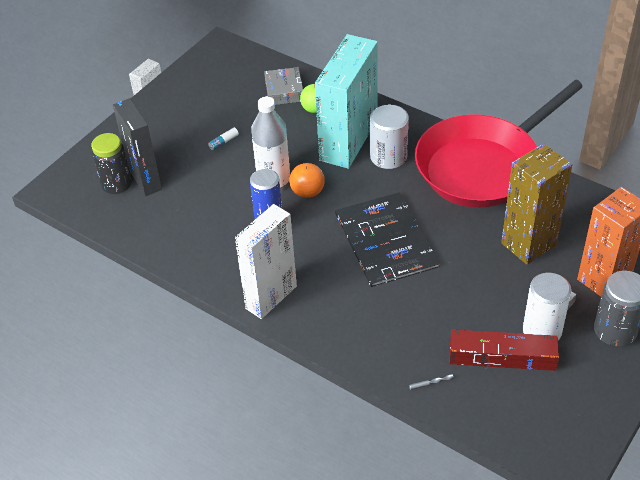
What is the distance between the battery near (223, 138) and the box near (137, 146), measured point to point?
0.23 m.
How far from the camera would you say the box near (137, 146) is?
1.94 m.
Tell me how far into the scene the can near (389, 136) sits, measured from the camera.
1.99 m.
How far does pixel (396, 167) lie from the point of view of this shot?
2.06 m.
Quick sanity check: pixel (112, 322) more than 5.7 m out from the camera? (yes/no)
No.
what is distance between pixel (317, 428) and the can near (389, 136)
1.00 m.
Tell me how far into the scene the battery near (223, 138) sits, measured from the camera.
2.12 m.
4 m: is pixel (534, 287) farther than that from the camera? (yes/no)
No.
